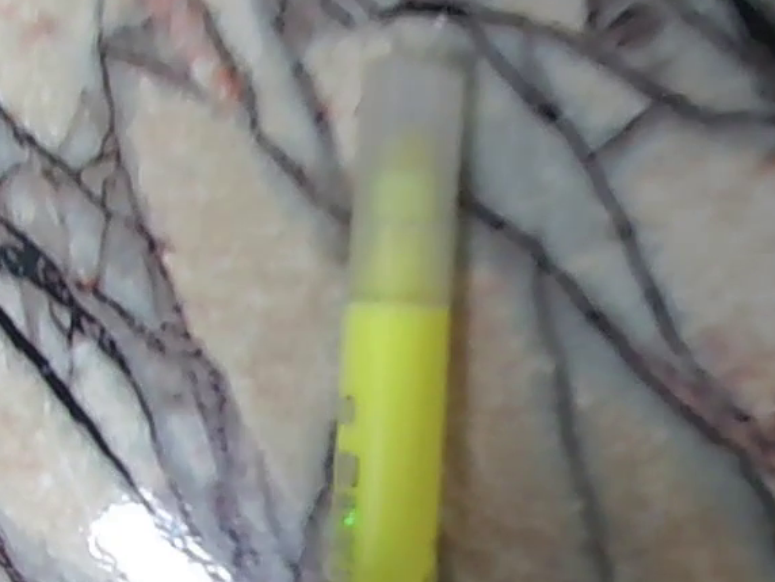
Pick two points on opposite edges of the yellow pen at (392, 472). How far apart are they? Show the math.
Physical span: about 1.5 cm
Opposite edges: (333, 469), (440, 476)
Apparent span = sqrt((440 - 333)^2 + (476 - 469)^2) = 107 px
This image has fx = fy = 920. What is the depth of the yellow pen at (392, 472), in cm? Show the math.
Distance = focal length * physical span / apparent span = 920 * 1.5 / 107 = 12.9 cm
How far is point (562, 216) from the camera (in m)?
0.14
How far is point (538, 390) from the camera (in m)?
0.14
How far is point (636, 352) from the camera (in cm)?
13.7
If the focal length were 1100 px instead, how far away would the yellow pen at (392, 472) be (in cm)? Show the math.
Distance = focal length * physical span / apparent span = 1100 * 1.5 / 107 = 15.4 cm
